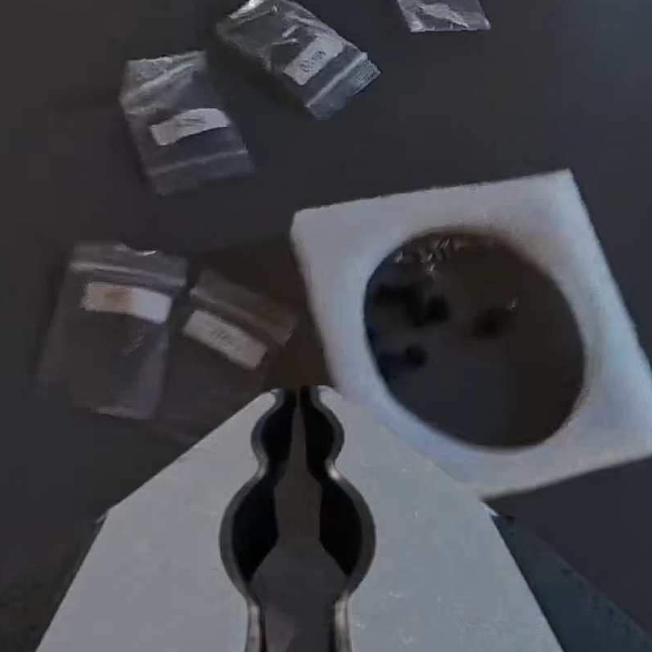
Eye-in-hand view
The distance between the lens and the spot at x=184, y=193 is 0.27m.
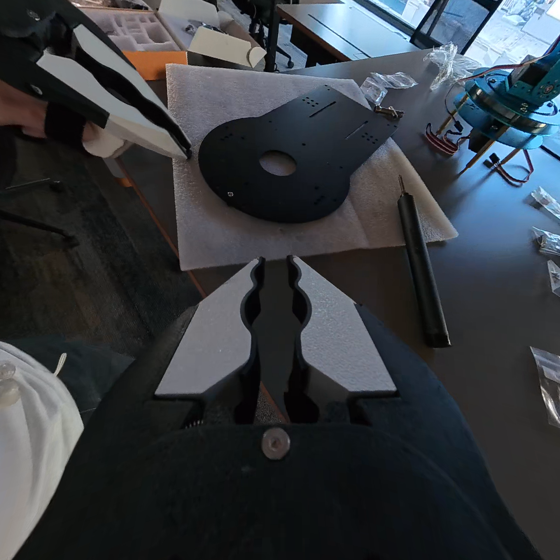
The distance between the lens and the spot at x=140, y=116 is 0.19m.
